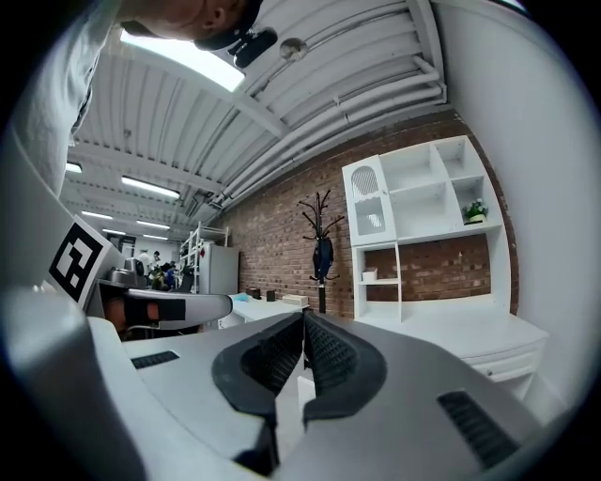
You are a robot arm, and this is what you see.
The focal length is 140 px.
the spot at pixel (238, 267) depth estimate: 8 ft
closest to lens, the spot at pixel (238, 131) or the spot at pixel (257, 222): the spot at pixel (238, 131)
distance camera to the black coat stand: 4 ft
